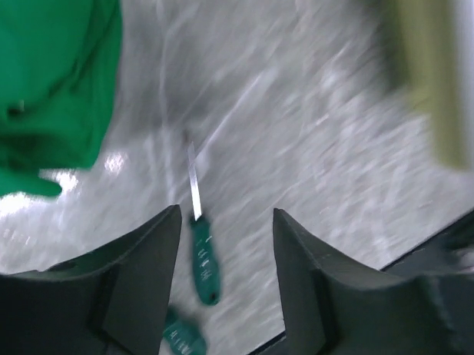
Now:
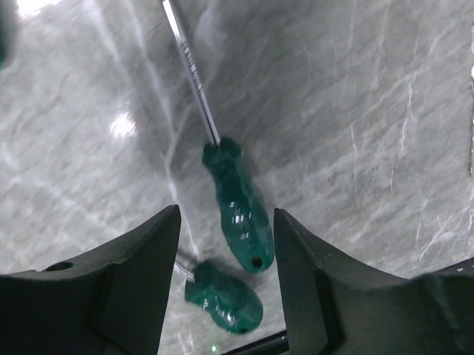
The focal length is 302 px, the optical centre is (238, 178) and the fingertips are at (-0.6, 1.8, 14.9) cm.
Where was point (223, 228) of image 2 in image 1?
[194, 271]
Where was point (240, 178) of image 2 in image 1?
[208, 236]
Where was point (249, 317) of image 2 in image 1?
[201, 348]
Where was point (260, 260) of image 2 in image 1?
[214, 295]
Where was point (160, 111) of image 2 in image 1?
[167, 197]
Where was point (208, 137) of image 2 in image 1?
[191, 212]
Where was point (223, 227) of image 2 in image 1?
[193, 271]
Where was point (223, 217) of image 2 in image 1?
[194, 263]
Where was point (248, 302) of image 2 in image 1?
[200, 336]
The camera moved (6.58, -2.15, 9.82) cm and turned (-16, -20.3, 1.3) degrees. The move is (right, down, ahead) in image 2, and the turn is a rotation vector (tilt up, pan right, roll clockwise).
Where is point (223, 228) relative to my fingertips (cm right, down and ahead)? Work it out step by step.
Same point in image 1: (194, 271)
Lens distortion: small
Without the rotation = (194, 271) rotated by (16, 20.3, -1.3) degrees = (304, 183)
Disparity in x = 304 - 223 = 81 px
Pixels from centre = 304 - 238 = 66 px
Depth = (focal length × move right - pixels from centre × move ahead) / disparity = (302 × 6.58 - 66 × 9.82) / 81 = (1987.16 - 648.12) / 81 = 1339.04 / 81 = 16.5 cm
Right of the camera = (x - centre x) × depth / focal length = (223 - 238) × 16.5 / 302 = -0.8 cm
Down from the camera = (y - centre y) × depth / focal length = (228 - 178) × 16.5 / 302 = 2.7 cm
From the fingertips = (right, down, depth) - fingertips = (-0.8, 2.7, 16.5) - (-0.6, 1.8, 14.9) = (-0.2, 0.9, 1.6) cm
Between the fingers? no
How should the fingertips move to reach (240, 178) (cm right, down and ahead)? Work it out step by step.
Same point in image 1: (208, 236)
Lens distortion: small
Without the rotation = (208, 236) rotated by (16, 20.3, -1.3) degrees = (318, 150)
Disparity in x = 318 - 240 = 78 px
Pixels from centre = 318 - 238 = 80 px
Depth = (focal length × move right - pixels from centre × move ahead) / disparity = (302 × 6.58 - 80 × 9.82) / 78 = (1987.16 - 785.6) / 78 = 1201.56 / 78 = 15.4 cm
Right of the camera = (x - centre x) × depth / focal length = (240 - 238) × 15.4 / 302 = 0.1 cm
Down from the camera = (y - centre y) × depth / focal length = (178 - 178) × 15.4 / 302 = 0.0 cm
From the fingertips = (right, down, depth) - fingertips = (0.1, 0.0, 15.4) - (-0.6, 1.8, 14.9) = (0.7, -1.8, 0.5) cm
Between the fingers? no
